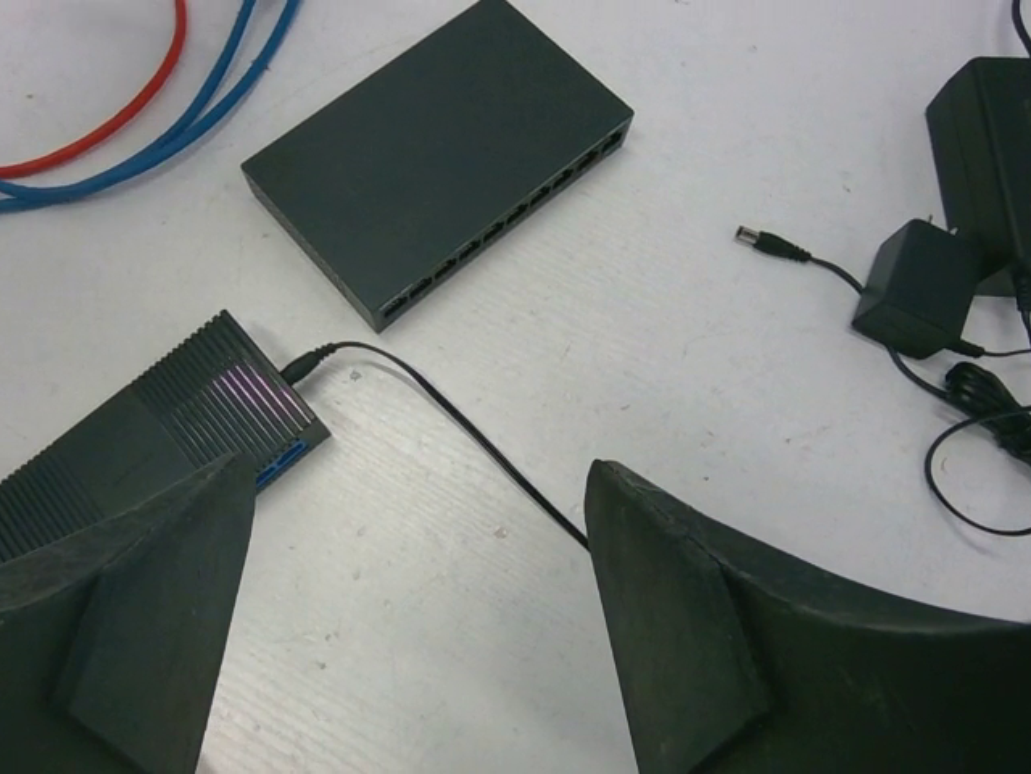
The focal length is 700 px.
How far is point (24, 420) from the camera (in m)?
0.313
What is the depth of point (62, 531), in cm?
27.1
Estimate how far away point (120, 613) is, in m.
0.085
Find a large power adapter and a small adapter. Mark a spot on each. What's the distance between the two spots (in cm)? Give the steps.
Large power adapter: pixel (1022, 112), depth ≈ 30.9 cm
Small adapter: pixel (927, 265), depth ≈ 29.6 cm
Offset in the image plane ≈ 8.8 cm
Depth offset = 30.9 − 29.6 = 1.3 cm
Distance = √(offset in the image plane² + depth offset²) = √(8.8² + 1.3²) = 8.9 cm
